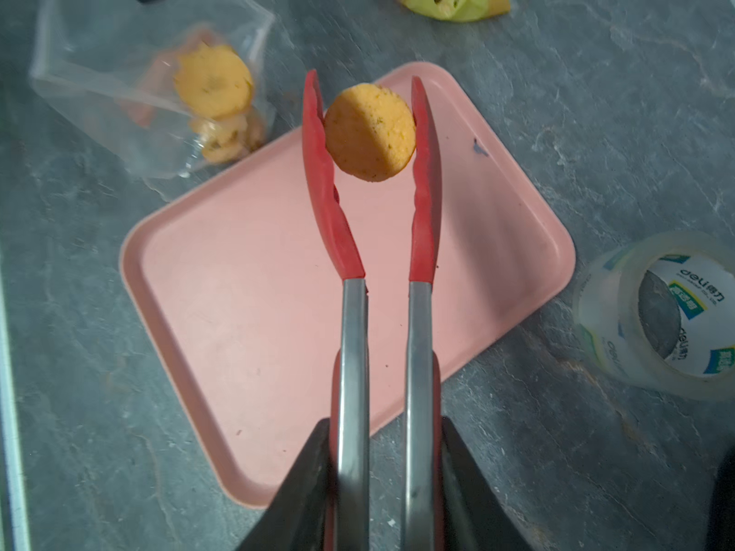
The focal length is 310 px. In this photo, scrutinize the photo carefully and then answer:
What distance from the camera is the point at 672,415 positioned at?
22.4 cm

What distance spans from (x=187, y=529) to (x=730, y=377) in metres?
0.369

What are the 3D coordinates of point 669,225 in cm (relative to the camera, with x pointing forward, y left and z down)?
(24.7, -25.9, -4.0)

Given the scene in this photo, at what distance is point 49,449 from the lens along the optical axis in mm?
238

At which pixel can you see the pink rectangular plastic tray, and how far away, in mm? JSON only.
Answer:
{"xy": [219, 295], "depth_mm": 249}

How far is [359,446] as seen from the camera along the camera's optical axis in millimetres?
78

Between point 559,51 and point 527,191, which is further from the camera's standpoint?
point 559,51

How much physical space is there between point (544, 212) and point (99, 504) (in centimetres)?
38.4

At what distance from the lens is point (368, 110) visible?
11.8cm

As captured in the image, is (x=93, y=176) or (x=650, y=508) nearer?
(x=650, y=508)

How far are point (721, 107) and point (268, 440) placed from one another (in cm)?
47.5

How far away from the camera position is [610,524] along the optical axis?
8.45 inches

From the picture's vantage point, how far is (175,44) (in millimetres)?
292

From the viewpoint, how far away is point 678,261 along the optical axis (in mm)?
214

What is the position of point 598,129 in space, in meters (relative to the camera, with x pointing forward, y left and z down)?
(0.264, -0.210, -0.124)

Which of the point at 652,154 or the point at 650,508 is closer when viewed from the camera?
the point at 650,508

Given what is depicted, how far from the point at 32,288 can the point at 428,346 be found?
1.080ft

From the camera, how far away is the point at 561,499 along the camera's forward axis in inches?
8.60
